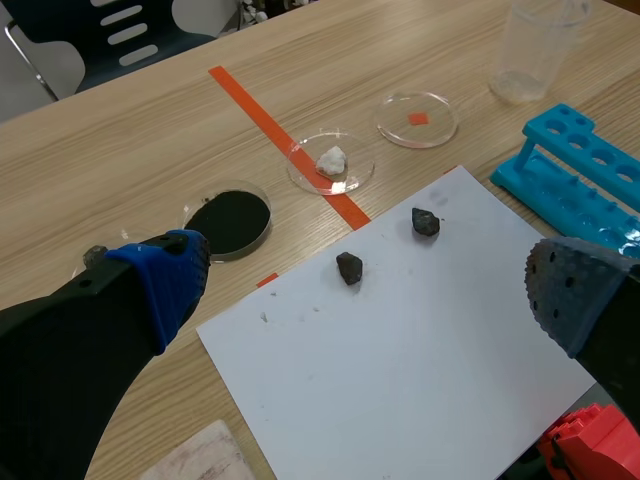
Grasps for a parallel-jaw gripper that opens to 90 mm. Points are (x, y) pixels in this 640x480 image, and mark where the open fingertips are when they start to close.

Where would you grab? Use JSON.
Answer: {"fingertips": [[410, 241], [432, 210]]}

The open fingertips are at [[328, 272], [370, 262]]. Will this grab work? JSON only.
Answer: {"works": true}

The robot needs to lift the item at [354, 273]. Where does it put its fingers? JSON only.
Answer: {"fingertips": [[327, 277], [373, 264]]}

